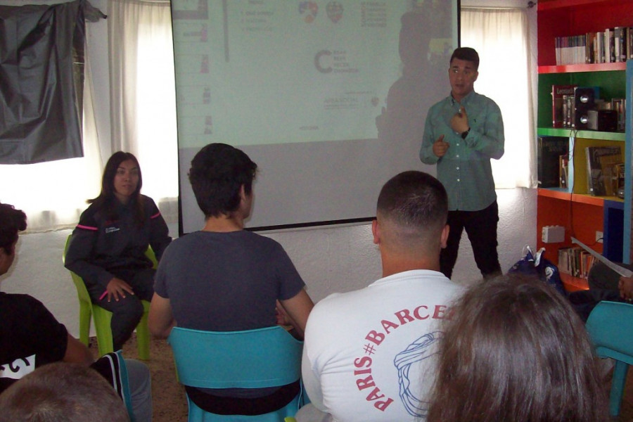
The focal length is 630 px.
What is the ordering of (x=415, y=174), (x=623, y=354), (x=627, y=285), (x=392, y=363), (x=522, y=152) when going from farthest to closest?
(x=522, y=152) → (x=627, y=285) → (x=623, y=354) → (x=415, y=174) → (x=392, y=363)

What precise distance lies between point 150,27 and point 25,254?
1520mm

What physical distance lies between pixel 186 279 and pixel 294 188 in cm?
217

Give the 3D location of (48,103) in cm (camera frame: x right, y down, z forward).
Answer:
(-149, -60, 351)

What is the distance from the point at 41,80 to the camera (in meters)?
3.49

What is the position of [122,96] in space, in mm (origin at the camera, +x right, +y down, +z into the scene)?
(-1144, -672, 3723)

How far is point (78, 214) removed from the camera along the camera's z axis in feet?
12.3

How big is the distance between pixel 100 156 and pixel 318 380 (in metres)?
2.68

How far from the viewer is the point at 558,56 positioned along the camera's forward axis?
4.64 metres

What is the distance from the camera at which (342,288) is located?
4.37 m

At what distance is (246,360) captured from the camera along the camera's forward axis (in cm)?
173

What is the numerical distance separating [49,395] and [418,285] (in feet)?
2.64

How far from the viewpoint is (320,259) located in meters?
4.26

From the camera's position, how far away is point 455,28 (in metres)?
4.19

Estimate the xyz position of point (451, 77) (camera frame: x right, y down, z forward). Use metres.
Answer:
(0.76, -0.75, 3.57)

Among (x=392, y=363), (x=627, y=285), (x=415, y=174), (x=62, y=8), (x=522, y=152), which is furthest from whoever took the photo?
(x=522, y=152)

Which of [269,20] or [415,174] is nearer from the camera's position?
[415,174]

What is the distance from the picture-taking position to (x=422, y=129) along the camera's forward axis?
4215mm

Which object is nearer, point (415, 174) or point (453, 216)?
point (415, 174)

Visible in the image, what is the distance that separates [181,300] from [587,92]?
3.47 metres

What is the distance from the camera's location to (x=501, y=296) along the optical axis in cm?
83

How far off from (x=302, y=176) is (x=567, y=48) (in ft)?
7.16

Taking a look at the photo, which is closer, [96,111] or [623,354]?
[623,354]
